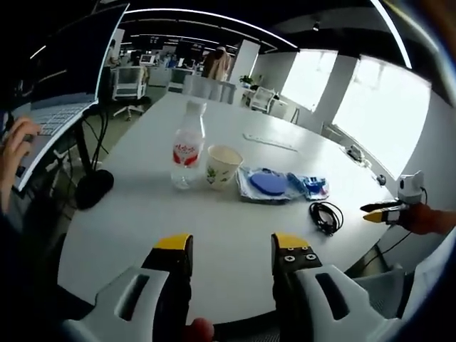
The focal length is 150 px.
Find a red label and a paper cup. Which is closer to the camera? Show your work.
Red label: pixel (187, 153), depth ≈ 24.3 cm
Paper cup: pixel (221, 166), depth ≈ 27.9 cm
Compare the depths: 24.3 < 27.9
Closer to the camera: red label
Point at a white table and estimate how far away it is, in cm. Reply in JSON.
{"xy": [142, 214], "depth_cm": 21.9}
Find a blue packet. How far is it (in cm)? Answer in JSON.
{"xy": [308, 185], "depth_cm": 41.6}
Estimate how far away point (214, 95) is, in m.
1.12
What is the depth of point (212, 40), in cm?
416.3
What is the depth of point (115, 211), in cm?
19.7
